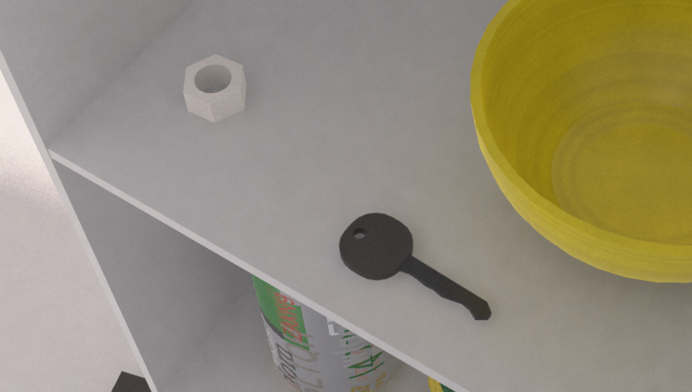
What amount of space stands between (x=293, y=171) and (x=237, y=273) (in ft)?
0.62

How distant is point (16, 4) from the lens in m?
0.35

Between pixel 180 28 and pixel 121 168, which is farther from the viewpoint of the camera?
pixel 180 28

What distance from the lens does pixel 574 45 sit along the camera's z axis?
0.37 meters

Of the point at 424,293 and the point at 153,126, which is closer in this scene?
the point at 424,293

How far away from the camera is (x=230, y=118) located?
0.39 m

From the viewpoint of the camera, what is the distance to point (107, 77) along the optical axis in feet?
1.32

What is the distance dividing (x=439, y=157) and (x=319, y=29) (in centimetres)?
7.1

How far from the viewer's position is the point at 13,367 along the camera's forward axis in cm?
78.1

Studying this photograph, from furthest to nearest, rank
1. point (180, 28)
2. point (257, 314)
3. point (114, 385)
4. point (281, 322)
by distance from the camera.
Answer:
1. point (114, 385)
2. point (257, 314)
3. point (281, 322)
4. point (180, 28)

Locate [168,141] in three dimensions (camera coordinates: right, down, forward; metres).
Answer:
(-0.059, -0.018, 0.390)

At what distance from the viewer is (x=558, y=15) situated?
36.6 cm

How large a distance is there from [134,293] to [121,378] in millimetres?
282

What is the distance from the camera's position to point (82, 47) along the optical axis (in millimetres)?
385

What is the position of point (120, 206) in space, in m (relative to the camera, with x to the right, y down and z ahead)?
(-0.086, 0.004, 0.446)

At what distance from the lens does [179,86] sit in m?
0.40

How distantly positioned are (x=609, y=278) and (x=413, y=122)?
3.33 inches
